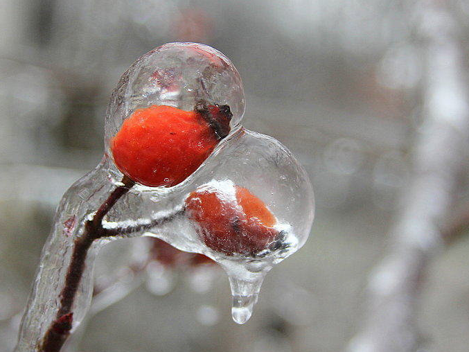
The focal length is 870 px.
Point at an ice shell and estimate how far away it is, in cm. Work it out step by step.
Pixel: (263, 185)
Opposite edges: (235, 318), (278, 142)
Apparent size = √((278 - 235)² + (318 - 142)²) = 181 px
Physical size ≈ 1.8 cm
Distance = focal length · physical size / apparent size = 870 · 1.8 / 181 = 8.7 cm
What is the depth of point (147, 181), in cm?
8.5
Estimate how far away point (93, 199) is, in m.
0.088
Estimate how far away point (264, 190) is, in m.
0.085
